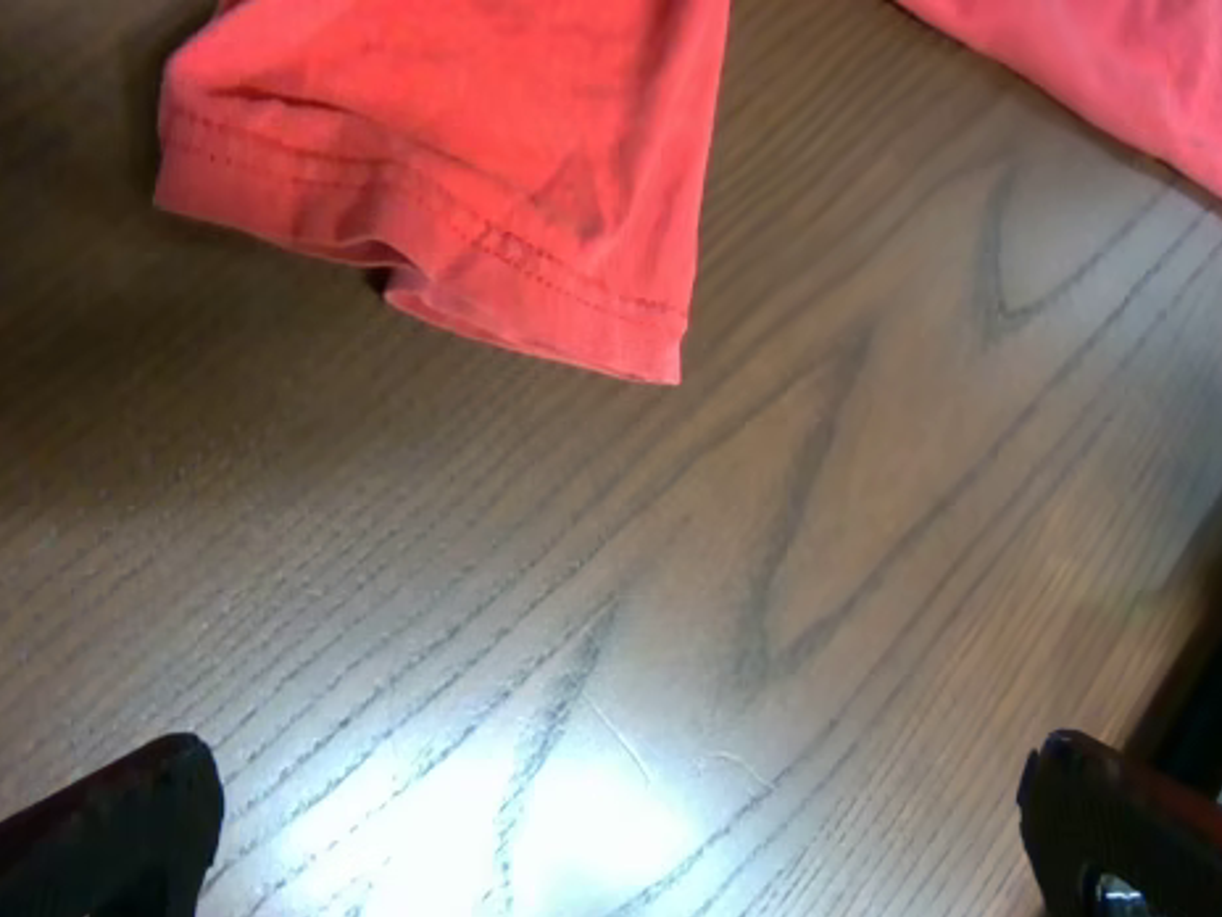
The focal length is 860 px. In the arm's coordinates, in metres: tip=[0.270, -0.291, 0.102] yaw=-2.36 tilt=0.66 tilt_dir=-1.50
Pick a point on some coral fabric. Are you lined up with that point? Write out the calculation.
Coral fabric: at (456, 143)
Spot straight below the gripper: (397, 632)
Offset right in the image: about 0.007 m
Offset up in the image: about 0.110 m
Image right, in the arm's axes = (cos(yaw), sin(yaw)) = (cos(-2.36), sin(-2.36)) = (-0.710, -0.704)
Image up, in the arm's axes = (-sin(yaw), cos(yaw)) = (0.704, -0.710)
Move = offset right * image right + offset up * image up = 0.007 * (-0.710, -0.704) + 0.110 * (0.704, -0.710) = (0.072, -0.083) m
Goal = tip + move = (0.270, -0.291) + (0.072, -0.083) = (0.342, -0.374) m
Distance to move = sqrt(0.072^2 + (-0.083)^2) = 0.110 m
Lined up (within 0.02 m)? 0.110 >= 0.02, so no
